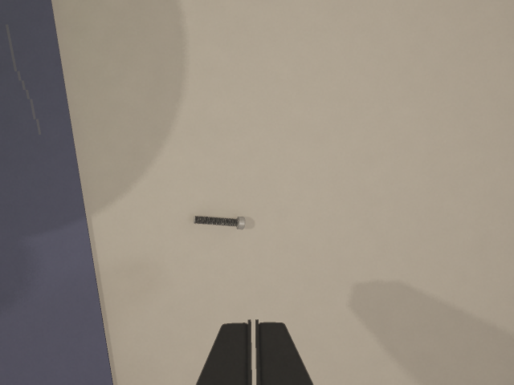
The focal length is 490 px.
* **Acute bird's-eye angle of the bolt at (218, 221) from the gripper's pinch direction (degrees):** 10
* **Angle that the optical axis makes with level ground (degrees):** 67
